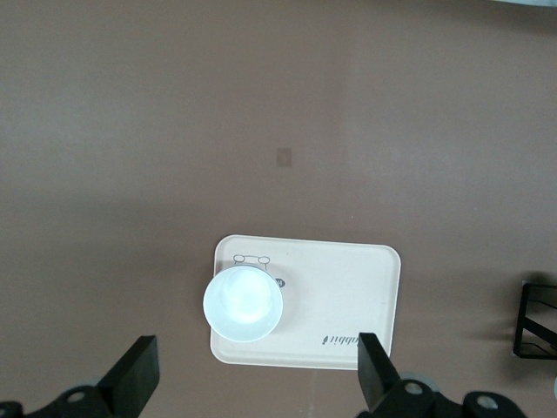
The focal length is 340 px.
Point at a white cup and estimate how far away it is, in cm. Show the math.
Location: (242, 300)
Edge pixels: (204, 303), (282, 303)
Size in the image = 282 - 204 = 78 px
Physical size ≈ 11.9 cm
Depth = focal length · physical size / size in the image = 340 · 11.9 / 78 = 51.9 cm
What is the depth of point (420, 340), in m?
0.582
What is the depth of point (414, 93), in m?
0.535
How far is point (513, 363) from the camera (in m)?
0.592
